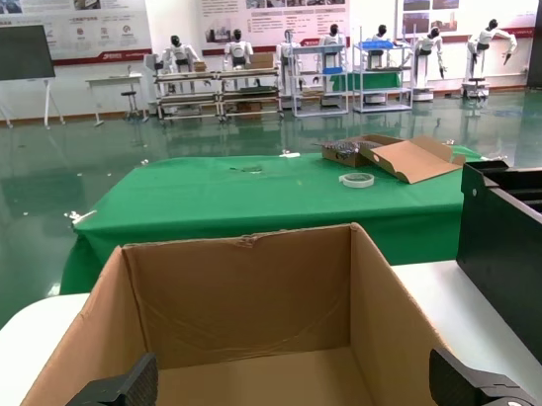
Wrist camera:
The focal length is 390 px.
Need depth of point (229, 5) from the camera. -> Around 673.5 cm
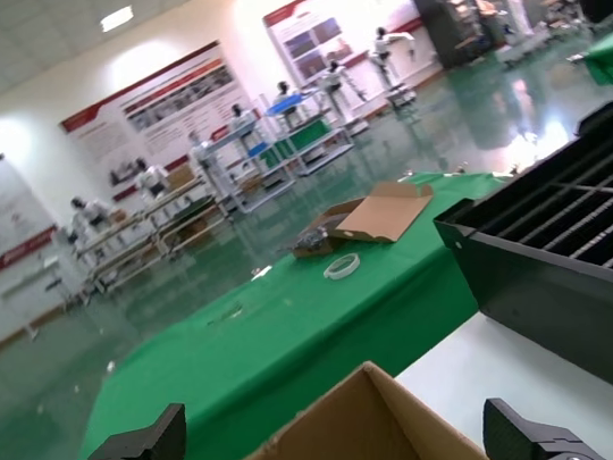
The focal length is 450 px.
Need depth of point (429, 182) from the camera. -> Around 130.1 cm
